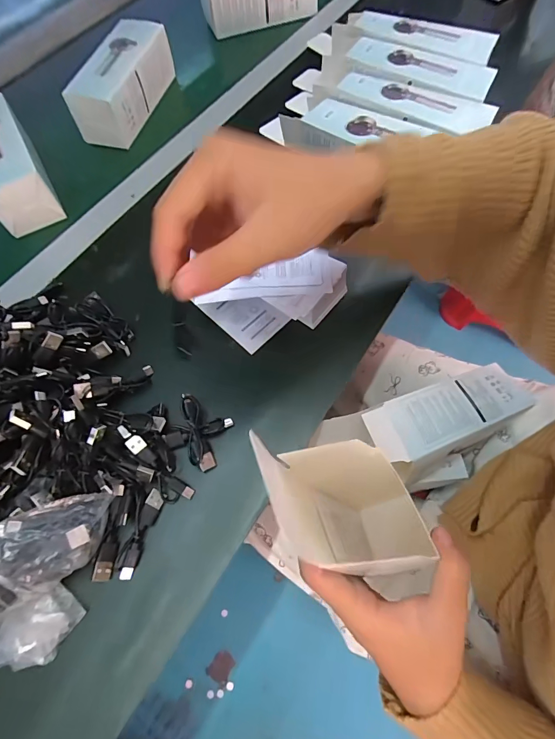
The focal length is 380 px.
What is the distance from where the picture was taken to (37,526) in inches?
9.78

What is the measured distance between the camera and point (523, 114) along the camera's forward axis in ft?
0.911

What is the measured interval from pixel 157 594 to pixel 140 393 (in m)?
0.159

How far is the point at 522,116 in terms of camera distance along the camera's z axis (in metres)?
0.274

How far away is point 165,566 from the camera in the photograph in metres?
0.277

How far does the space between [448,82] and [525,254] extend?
0.816 ft

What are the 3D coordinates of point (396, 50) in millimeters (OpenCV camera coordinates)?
(136, -364, 428)

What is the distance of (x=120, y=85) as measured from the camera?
1.419 ft

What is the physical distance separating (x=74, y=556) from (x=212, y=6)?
701mm

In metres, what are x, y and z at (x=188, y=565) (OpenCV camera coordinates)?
(-0.065, 0.145, 0.277)

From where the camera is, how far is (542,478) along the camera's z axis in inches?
13.40

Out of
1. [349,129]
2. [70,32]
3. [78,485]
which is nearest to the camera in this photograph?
[78,485]

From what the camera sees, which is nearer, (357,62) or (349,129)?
(349,129)

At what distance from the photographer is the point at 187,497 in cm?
29.5

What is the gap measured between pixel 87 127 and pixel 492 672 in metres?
0.725

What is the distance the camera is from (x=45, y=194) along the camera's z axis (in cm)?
39.5

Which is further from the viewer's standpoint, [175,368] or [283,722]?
[283,722]

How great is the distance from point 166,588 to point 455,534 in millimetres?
275

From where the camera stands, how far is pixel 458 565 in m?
0.227

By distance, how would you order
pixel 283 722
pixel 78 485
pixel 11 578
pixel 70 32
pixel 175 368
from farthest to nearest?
pixel 283 722 > pixel 70 32 > pixel 175 368 > pixel 78 485 > pixel 11 578

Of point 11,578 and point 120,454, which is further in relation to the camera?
point 120,454

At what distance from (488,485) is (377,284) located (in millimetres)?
231

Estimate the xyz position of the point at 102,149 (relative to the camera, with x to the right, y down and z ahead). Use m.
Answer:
(-0.220, -0.277, 0.473)
